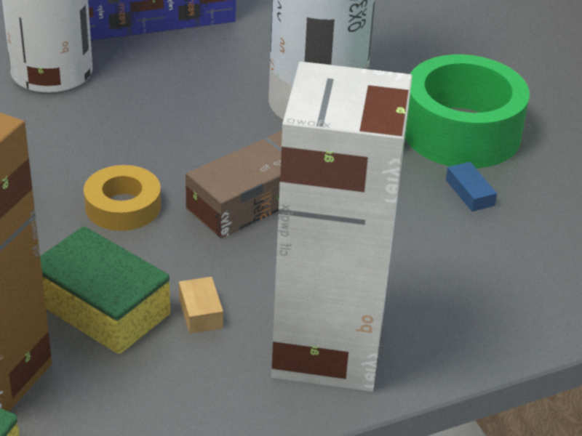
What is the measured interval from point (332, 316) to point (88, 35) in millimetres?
429

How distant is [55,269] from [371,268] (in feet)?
0.789

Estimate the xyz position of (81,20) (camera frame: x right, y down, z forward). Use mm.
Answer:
(-184, -173, 1127)

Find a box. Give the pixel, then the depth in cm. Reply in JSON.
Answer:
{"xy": [336, 221], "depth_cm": 80.2}

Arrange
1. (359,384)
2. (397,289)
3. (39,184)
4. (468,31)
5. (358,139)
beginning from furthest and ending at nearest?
(468,31), (39,184), (397,289), (359,384), (358,139)

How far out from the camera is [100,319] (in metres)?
0.901

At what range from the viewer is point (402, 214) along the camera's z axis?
1.046 m

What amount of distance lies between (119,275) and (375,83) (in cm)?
24.6

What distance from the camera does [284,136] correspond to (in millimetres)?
766

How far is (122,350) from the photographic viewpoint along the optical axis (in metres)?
0.910

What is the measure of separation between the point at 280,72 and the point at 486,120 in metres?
0.183

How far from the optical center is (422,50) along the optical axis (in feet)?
4.065

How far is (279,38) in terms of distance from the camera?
109.6 cm

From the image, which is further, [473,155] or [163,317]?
[473,155]

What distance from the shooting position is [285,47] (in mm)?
1094

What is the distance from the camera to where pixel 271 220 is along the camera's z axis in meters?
1.033

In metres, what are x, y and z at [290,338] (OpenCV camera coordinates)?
(0.000, 0.082, 0.872)

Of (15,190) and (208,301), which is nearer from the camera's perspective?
(15,190)
